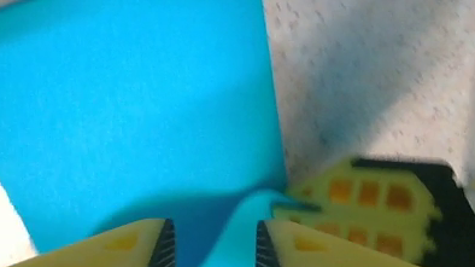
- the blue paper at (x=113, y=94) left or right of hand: left
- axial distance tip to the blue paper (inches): 2
